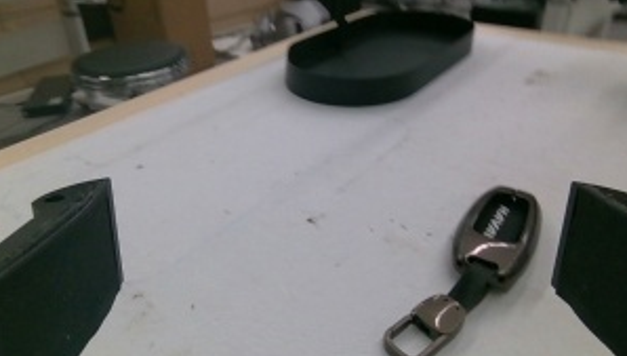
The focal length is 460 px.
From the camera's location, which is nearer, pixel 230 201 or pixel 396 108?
pixel 230 201

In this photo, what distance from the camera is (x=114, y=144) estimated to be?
1.307ft

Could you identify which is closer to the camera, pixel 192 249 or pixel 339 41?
pixel 192 249

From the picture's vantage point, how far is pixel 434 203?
316 mm

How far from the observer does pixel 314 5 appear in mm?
2770

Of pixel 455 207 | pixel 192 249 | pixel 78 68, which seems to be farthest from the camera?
pixel 78 68

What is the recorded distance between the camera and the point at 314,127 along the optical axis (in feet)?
1.373

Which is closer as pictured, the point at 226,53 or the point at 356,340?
the point at 356,340

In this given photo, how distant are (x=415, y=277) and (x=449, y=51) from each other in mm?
336

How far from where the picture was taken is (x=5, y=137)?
6.113 ft

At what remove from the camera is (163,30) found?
2190mm

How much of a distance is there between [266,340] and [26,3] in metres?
2.134

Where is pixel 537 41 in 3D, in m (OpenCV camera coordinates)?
(0.298, -0.183, 0.619)

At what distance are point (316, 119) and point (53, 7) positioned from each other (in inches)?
74.53

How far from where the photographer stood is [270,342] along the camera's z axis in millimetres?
223

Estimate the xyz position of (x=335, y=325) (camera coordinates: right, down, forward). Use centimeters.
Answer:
(1.1, 7.4, 23.1)

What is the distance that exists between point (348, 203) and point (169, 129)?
20.0 cm

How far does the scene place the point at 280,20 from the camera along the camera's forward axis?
2.686m

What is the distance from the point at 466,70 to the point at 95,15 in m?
2.424

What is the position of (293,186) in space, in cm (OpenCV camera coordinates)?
(-1.5, 0.6, 33.7)

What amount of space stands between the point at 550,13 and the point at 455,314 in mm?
2077

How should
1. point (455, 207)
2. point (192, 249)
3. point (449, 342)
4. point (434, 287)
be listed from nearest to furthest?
point (449, 342) → point (434, 287) → point (192, 249) → point (455, 207)

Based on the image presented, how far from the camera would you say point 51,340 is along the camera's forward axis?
0.066m
